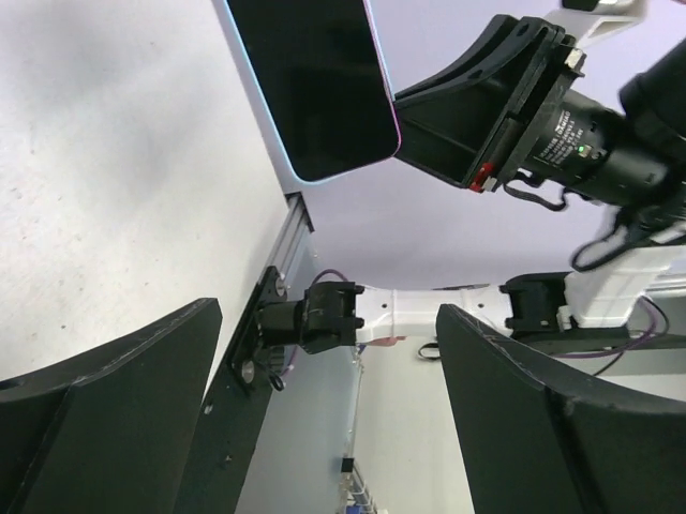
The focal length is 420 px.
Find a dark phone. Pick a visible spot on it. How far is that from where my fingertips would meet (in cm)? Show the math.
Where the fingertips would meet: pixel (326, 310), depth ≈ 14.9 cm
Dark phone: pixel (311, 48), depth ≈ 22.6 cm
Ahead = object depth - fingertip depth = 22.6 - 14.9 = 7.7 cm
Right of the fingertips ≈ -1.1 cm
Down from the fingertips ≈ -13.2 cm
Distance = √(ahead² + right² + down²) = √(7.7² + (-1.1)² + (-13.2)²) = 15.3 cm
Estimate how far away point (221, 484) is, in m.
0.469
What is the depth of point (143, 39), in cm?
42.6
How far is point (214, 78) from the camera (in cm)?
55.8
